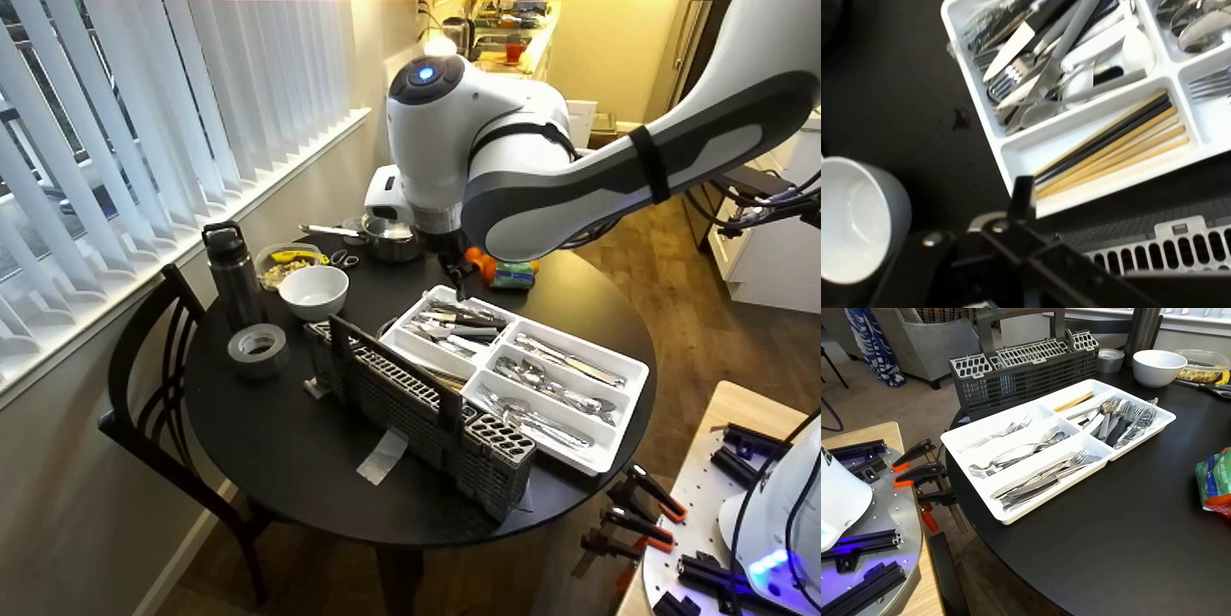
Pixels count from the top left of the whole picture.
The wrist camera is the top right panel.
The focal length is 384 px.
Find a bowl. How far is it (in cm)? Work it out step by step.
Location: (842, 220)
Endpoints: (829, 282), (865, 163)
Apparent size = √((865 − 829)² + (282 − 163)²) = 124 px
Actual size ≈ 16.4 cm
Distance = focal length × actual size ÷ apparent size = 384 × 16.4 ÷ 124 = 50.8 cm
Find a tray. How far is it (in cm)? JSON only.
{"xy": [1026, 160], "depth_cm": 48.7}
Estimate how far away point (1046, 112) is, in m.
0.45
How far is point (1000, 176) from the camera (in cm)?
50.7
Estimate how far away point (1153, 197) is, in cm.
45.3
